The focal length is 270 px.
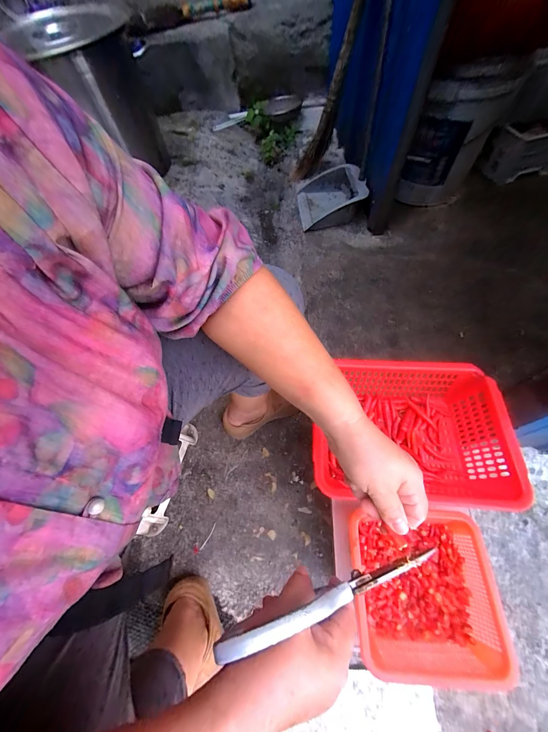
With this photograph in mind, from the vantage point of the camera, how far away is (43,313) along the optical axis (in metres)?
0.157

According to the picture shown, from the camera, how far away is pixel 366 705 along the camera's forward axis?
48.5 cm

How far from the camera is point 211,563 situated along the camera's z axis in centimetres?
60.0

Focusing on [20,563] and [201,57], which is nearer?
[20,563]

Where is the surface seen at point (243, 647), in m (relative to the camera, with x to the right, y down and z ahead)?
(-0.021, 0.193, 0.186)

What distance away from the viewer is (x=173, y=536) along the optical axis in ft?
2.045

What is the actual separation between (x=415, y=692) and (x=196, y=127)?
2.220m

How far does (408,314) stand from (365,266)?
254 mm

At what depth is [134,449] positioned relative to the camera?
0.680ft

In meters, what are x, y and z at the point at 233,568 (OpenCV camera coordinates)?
(-0.088, 0.441, 0.594)

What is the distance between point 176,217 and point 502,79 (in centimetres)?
113.5

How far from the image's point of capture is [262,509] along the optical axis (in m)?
0.643

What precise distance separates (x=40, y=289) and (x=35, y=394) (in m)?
0.062

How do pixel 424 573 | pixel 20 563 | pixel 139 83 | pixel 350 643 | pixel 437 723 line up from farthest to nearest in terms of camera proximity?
pixel 139 83 > pixel 437 723 > pixel 424 573 > pixel 350 643 > pixel 20 563

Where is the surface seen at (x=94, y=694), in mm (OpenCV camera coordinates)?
(-160, 293, 243)

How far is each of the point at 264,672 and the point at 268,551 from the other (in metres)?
0.475

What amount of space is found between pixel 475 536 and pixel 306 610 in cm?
31.1

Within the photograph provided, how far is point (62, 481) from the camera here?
0.177 m

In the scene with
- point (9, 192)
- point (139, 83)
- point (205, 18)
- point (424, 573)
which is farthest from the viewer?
point (205, 18)

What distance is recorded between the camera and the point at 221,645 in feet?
0.629

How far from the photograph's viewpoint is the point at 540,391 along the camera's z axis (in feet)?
1.521

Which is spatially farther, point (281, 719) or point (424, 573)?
point (424, 573)

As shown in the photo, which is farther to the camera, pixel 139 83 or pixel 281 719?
pixel 139 83
